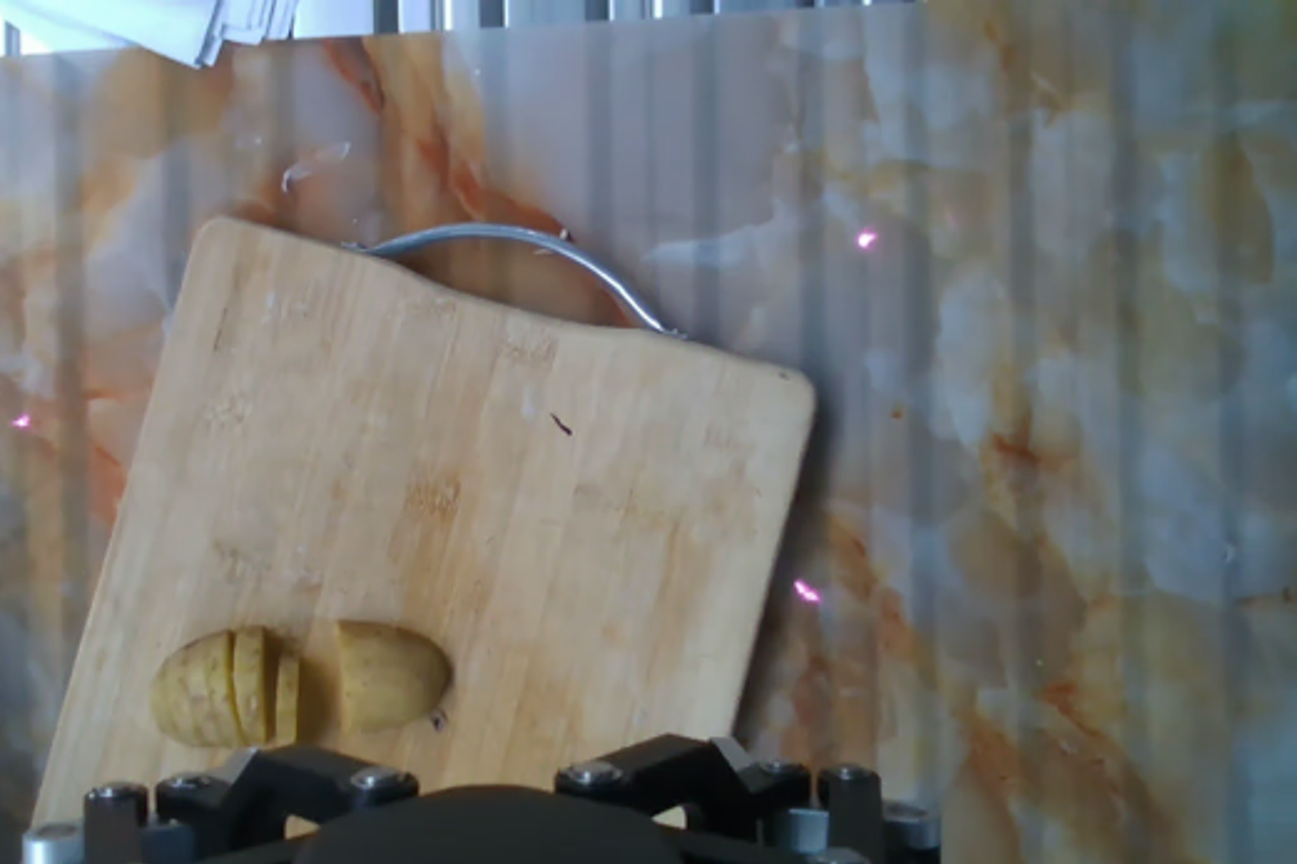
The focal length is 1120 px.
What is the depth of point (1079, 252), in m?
0.43
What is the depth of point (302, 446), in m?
0.40
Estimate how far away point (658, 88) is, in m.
0.42
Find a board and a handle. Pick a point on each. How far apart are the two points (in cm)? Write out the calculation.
Board: pixel (446, 464), depth ~ 40.4 cm
Handle: pixel (459, 232), depth ~ 42.0 cm
Difference in the image plane ~ 8.6 cm
Depth difference = 42.0 - 40.4 = 1.6 cm
Straight-line distance = sqrt(difference in the image plane**2 + depth difference**2) = sqrt(8.6**2 + 1.6**2) = 8.7 cm
